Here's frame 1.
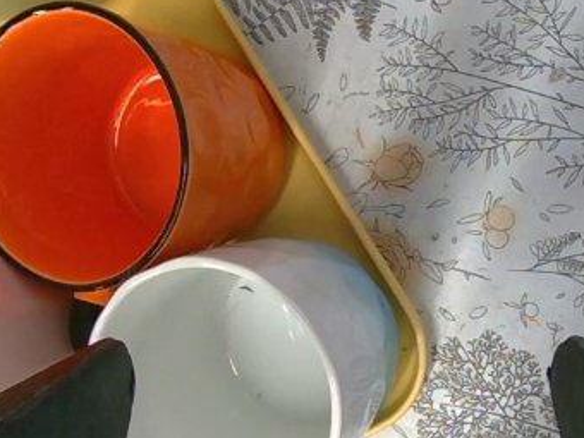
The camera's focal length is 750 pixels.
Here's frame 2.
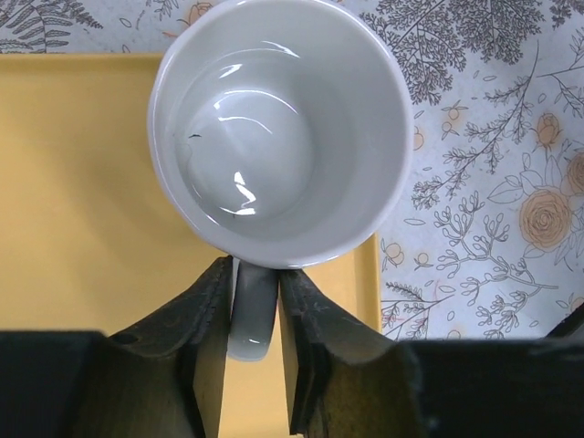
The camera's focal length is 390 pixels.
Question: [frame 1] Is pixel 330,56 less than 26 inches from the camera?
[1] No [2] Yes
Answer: 2

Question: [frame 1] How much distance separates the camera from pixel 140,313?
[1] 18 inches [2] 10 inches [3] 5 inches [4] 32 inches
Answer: 2

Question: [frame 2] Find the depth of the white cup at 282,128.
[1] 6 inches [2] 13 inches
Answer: 1

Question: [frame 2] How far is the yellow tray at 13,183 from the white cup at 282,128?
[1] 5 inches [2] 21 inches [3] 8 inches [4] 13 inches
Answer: 1

